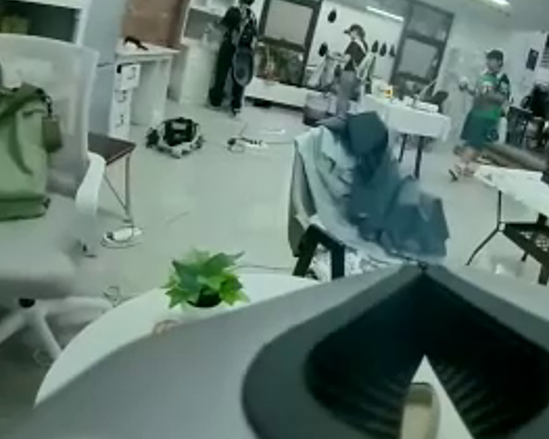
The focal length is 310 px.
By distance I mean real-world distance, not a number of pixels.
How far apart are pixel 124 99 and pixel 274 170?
1272 millimetres

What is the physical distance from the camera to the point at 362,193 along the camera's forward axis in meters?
0.974

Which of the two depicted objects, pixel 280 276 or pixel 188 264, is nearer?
pixel 188 264

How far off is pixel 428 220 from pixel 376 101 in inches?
77.11

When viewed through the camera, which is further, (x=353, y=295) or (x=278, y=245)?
(x=278, y=245)

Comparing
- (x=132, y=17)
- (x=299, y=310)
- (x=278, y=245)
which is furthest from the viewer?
(x=132, y=17)

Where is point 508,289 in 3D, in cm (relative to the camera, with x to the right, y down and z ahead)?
(6.4, 2.6, 7.8)

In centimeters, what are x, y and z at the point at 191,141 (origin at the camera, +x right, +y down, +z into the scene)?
(-70.3, -60.5, 271.7)

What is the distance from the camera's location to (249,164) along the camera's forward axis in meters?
2.755

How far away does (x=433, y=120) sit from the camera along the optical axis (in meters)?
2.451

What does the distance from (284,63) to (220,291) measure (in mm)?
4835

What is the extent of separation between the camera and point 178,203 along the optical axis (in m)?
2.016

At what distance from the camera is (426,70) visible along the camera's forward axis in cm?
375.8

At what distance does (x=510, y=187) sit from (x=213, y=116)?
3364mm

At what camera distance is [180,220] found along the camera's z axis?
186.9 centimetres

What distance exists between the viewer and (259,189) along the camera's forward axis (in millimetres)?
2366

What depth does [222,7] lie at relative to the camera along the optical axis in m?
3.946

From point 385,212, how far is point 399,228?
7.9 cm

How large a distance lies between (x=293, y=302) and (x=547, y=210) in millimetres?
1408

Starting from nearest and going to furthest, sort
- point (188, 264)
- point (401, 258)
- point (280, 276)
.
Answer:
point (188, 264) → point (280, 276) → point (401, 258)

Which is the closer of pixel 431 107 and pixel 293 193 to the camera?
pixel 293 193

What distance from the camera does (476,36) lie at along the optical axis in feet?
10.967

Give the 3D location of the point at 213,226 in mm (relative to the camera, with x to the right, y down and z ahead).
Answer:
(-326, 43, 1881)
